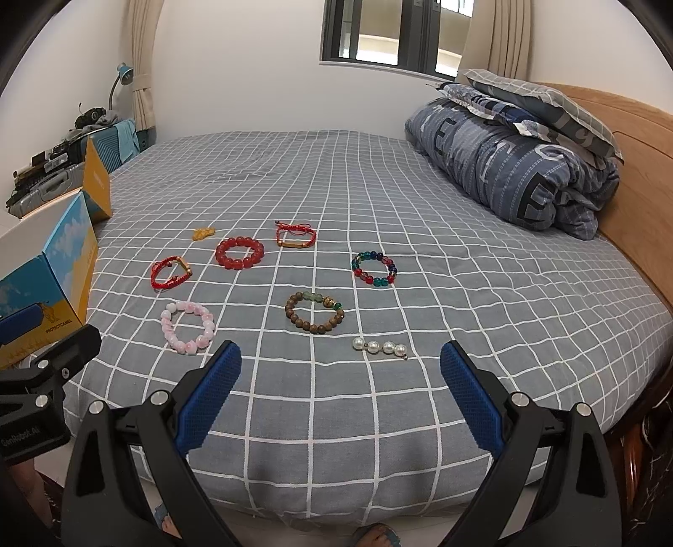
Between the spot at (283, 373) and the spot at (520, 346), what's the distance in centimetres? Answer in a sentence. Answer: Going straight from the spot at (283, 373) to the spot at (520, 346) covers 25.7 cm.
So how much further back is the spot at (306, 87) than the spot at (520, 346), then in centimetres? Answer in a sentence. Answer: From the camera, the spot at (306, 87) is more distant than the spot at (520, 346) by 77.4 cm.
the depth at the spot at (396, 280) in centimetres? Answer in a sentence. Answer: The spot at (396, 280) is at a depth of 33.1 cm.
